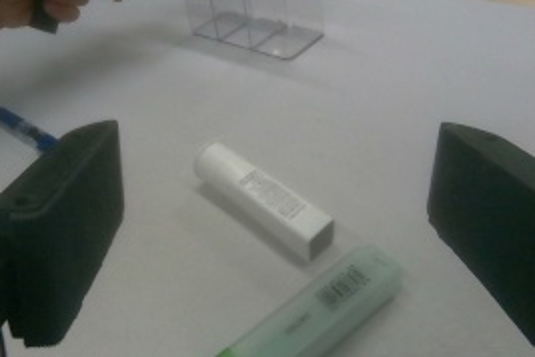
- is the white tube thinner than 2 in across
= yes
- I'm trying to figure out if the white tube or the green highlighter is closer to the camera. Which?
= green highlighter
